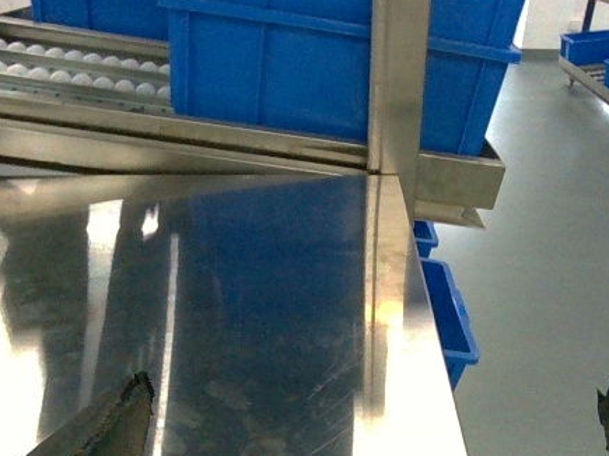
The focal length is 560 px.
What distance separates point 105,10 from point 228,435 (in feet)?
3.621

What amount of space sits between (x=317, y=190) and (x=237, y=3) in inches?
10.65

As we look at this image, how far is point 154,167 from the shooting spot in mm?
789

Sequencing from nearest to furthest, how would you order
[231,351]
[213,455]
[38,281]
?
[213,455] → [231,351] → [38,281]

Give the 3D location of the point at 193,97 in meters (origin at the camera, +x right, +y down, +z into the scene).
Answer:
(-0.157, -0.186, 0.816)

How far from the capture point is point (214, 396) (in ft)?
1.256

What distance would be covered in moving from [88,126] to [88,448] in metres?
0.795

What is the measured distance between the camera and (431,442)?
1.119 ft

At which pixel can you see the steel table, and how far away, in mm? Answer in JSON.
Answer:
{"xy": [270, 335], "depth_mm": 445}

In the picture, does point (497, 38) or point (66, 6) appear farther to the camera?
point (66, 6)

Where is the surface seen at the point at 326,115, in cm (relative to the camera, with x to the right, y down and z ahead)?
(3.2, -15.9, 80.9)

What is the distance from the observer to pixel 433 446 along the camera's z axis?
1.107 ft

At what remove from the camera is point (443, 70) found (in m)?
0.760

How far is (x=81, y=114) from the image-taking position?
2.623 feet

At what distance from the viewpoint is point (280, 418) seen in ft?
1.191

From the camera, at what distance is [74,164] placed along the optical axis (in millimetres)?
790

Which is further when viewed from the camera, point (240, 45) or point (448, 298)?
point (448, 298)

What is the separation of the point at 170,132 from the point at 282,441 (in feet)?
1.805
